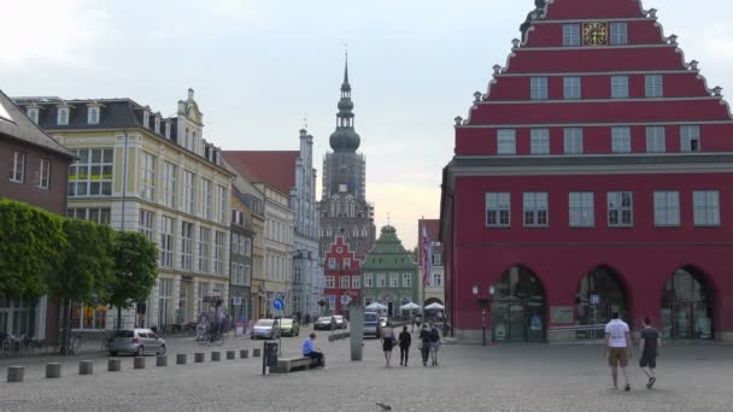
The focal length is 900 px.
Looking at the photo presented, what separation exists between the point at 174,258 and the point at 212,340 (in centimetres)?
1309

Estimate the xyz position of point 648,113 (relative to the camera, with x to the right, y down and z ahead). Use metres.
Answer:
(14.87, -4.87, 47.41)

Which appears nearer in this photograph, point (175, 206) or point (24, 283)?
point (24, 283)

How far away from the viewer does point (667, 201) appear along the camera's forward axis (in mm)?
47344

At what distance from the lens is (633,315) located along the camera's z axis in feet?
154

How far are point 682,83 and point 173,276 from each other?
1416 inches

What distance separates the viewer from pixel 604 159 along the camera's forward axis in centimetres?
4722

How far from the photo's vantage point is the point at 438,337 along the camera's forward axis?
31219 mm

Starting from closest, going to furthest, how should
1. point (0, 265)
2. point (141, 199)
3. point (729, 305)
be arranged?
point (0, 265) < point (729, 305) < point (141, 199)

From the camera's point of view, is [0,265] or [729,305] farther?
[729,305]

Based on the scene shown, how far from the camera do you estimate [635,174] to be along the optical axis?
155 ft

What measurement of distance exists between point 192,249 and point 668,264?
3498 centimetres

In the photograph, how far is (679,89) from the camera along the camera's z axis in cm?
4750

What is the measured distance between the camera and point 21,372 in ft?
79.8

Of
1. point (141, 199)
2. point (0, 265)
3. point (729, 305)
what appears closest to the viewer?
point (0, 265)

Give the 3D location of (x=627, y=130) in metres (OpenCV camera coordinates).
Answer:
(13.81, -3.99, 47.47)

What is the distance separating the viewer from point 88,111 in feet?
193

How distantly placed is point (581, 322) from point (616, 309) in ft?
8.18

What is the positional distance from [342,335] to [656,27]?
29.2m

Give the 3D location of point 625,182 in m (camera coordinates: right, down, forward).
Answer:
(13.64, -1.24, 47.34)

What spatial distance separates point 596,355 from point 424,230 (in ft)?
76.3

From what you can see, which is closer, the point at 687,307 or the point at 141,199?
the point at 687,307

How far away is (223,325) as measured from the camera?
59406 mm
